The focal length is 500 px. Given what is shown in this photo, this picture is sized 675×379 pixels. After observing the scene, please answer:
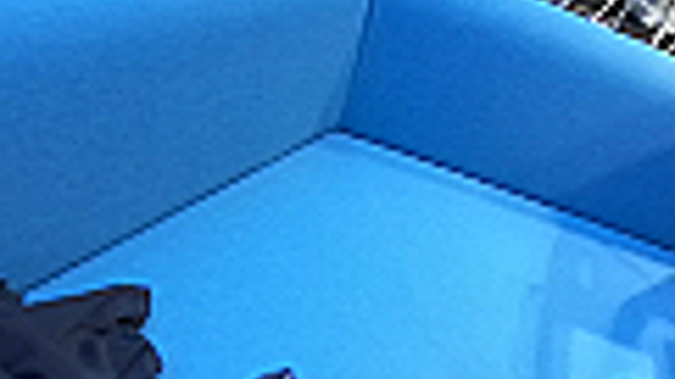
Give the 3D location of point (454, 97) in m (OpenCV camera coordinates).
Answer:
(0.203, -0.159, 0.854)

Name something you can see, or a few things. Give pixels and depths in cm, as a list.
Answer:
- sofa (426, 253): 77.1 cm
- garment (25, 359): 45.0 cm

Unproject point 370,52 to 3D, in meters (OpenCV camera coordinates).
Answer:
(0.057, -0.230, 0.836)

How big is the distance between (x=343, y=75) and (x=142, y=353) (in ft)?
1.752

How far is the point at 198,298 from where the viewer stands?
607 millimetres

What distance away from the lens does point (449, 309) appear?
71.1 centimetres

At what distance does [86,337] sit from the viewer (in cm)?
48.6

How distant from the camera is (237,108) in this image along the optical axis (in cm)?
67.7

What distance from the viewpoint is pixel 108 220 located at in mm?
599

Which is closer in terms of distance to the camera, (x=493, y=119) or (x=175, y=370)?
(x=175, y=370)

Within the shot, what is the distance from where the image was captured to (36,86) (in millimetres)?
450

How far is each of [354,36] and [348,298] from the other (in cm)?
41.8

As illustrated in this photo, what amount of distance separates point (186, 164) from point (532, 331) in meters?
0.545

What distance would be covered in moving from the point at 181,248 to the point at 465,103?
0.522 meters

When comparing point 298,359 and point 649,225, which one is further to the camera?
point 649,225

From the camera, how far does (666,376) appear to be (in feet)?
2.425

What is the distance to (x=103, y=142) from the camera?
1.756ft
